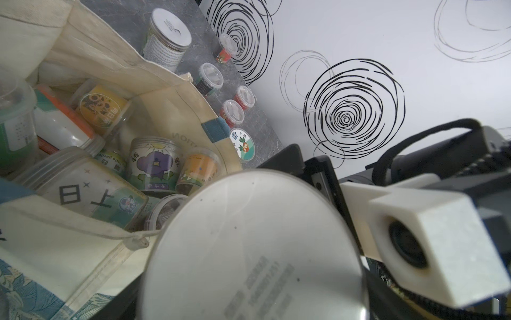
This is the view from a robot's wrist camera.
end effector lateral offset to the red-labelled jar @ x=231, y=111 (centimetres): left 6
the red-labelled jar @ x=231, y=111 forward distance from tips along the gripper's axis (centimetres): 43
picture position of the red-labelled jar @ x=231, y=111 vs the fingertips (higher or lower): higher
